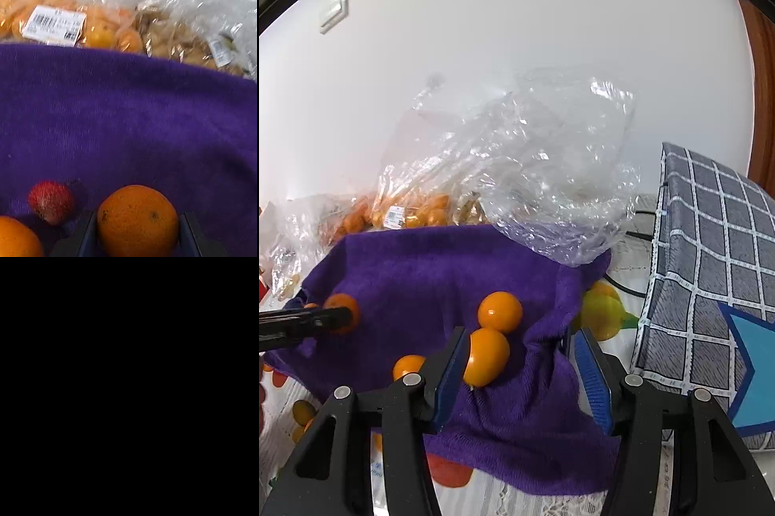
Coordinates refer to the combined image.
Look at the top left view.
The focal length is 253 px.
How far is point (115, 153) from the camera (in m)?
0.17
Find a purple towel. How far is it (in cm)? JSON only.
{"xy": [101, 124], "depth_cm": 18.3}
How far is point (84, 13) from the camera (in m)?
0.21
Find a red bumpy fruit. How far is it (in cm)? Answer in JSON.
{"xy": [51, 202], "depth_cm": 12.1}
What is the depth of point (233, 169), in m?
0.19
